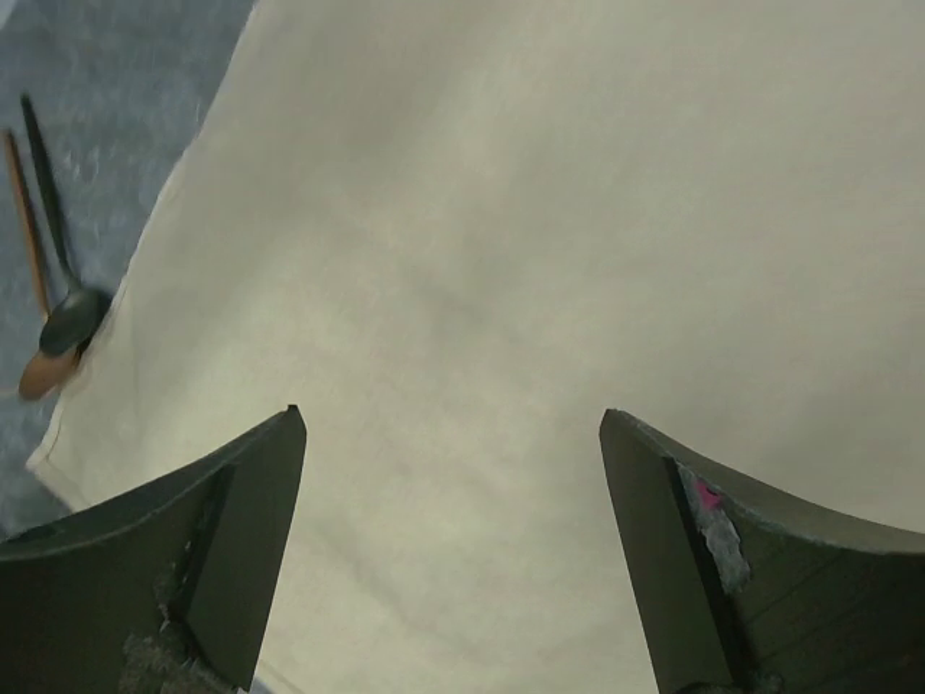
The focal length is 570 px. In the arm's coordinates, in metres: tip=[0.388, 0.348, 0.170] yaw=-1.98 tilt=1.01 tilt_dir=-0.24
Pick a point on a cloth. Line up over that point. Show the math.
Cloth: at (451, 227)
Spot straight below the gripper: (530, 421)
Gap right in the picture ≈ -0.040 m
Gap up in the picture ≈ 0.106 m
Picture right, in the arm's axes = (cos(yaw), sin(yaw)) = (cos(-1.98), sin(-1.98)) = (-0.398, -0.917)
Picture up, in the arm's axes = (-sin(yaw), cos(yaw)) = (0.917, -0.398)
Move = gap right × picture right + gap up × picture up = -0.040 × (-0.398, -0.917) + 0.106 × (0.917, -0.398) = (0.113, -0.006) m
Goal = tip + move = (0.388, 0.348) + (0.113, -0.006) = (0.501, 0.342) m
Distance to move = √(0.113² + (-0.006)²) = 0.113 m
Lined up before the move (within 0.02 m)? 0.113 ≥ 0.02, so no
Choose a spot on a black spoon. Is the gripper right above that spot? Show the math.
Black spoon: at (75, 318)
Spot straight below the gripper: (530, 421)
Gap right in the picture ≈ -0.282 m
Gap up in the picture ≈ 0.064 m
Picture right, in the arm's axes = (cos(yaw), sin(yaw)) = (cos(-1.98), sin(-1.98)) = (-0.398, -0.917)
Picture up, in the arm's axes = (-sin(yaw), cos(yaw)) = (0.917, -0.398)
Move = gap right × picture right + gap up × picture up = -0.282 × (-0.398, -0.917) + 0.064 × (0.917, -0.398) = (0.171, 0.233) m
Goal = tip + move = (0.388, 0.348) + (0.171, 0.233) = (0.559, 0.581) m
Distance to move = √(0.171² + 0.233²) = 0.289 m
Lined up (within 0.02 m)? 0.289 ≥ 0.02, so no
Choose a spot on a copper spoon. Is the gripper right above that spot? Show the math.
Copper spoon: at (46, 372)
Spot straight below the gripper: (530, 421)
Gap right in the picture ≈ -0.307 m
Gap up in the picture ≈ 0.032 m
Picture right, in the arm's axes = (cos(yaw), sin(yaw)) = (cos(-1.98), sin(-1.98)) = (-0.398, -0.917)
Picture up, in the arm's axes = (-sin(yaw), cos(yaw)) = (0.917, -0.398)
Move = gap right × picture right + gap up × picture up = -0.307 × (-0.398, -0.917) + 0.032 × (0.917, -0.398) = (0.152, 0.269) m
Goal = tip + move = (0.388, 0.348) + (0.152, 0.269) = (0.540, 0.617) m
Distance to move = √(0.152² + 0.269²) = 0.309 m
Lined up (within 0.02 m)? 0.309 ≥ 0.02, so no
